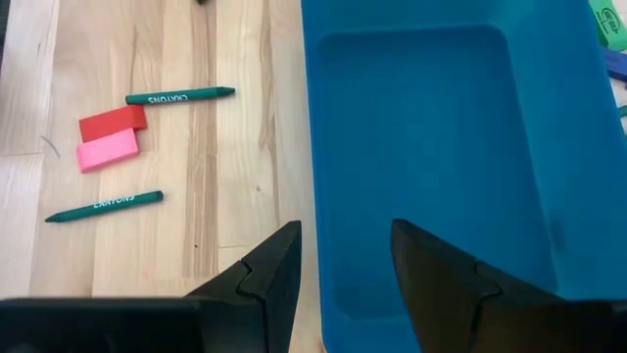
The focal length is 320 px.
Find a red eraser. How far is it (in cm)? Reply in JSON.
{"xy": [112, 124], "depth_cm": 25.0}
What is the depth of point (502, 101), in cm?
25.7
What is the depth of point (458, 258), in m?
0.075
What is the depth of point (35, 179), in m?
0.246
